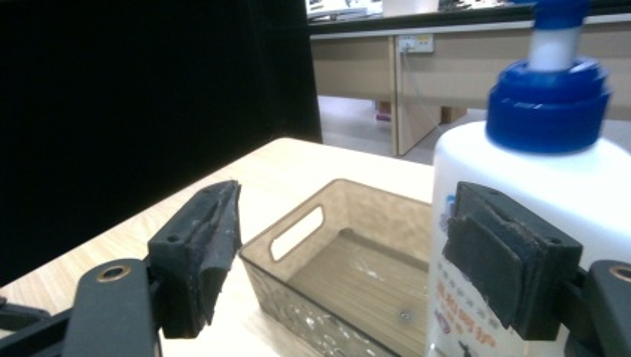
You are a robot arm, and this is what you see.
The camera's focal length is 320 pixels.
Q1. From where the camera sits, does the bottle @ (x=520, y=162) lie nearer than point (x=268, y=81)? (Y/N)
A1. Y

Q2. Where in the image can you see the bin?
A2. (x=350, y=185)

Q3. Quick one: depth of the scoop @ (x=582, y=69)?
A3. not in the image

